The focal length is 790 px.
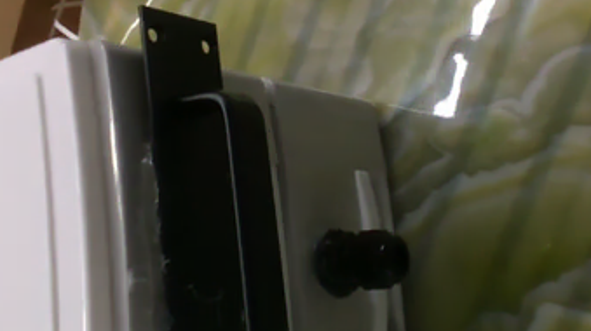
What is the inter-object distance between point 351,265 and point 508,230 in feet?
0.297

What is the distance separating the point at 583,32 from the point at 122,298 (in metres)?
0.238

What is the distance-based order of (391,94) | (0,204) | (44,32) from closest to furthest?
(0,204) < (391,94) < (44,32)

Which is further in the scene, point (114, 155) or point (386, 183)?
point (386, 183)

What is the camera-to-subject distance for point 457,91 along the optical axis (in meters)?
0.396

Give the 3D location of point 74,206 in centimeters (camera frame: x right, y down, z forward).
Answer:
(-7.2, 1.3, 26.0)

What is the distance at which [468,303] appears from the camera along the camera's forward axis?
387 millimetres

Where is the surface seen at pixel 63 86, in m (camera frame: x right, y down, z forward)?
(-0.078, -0.027, 0.266)

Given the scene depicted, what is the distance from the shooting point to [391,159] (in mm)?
417

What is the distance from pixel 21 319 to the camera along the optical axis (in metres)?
0.269

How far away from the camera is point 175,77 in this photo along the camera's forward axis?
26.8cm

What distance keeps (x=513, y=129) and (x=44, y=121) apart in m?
0.219

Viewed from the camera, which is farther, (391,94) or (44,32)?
(44,32)

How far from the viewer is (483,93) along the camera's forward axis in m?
0.387

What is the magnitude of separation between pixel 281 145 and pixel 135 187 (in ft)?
0.297

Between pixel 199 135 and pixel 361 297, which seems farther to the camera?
pixel 361 297

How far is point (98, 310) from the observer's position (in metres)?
0.255

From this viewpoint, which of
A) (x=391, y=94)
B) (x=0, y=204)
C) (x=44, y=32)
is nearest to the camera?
(x=0, y=204)

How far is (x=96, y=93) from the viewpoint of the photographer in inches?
10.62

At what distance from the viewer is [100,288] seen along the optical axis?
0.256m

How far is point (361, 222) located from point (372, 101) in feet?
0.252

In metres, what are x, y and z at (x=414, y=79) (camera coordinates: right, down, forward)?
(0.062, -0.045, 0.411)

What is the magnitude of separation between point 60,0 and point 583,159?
138.9 cm
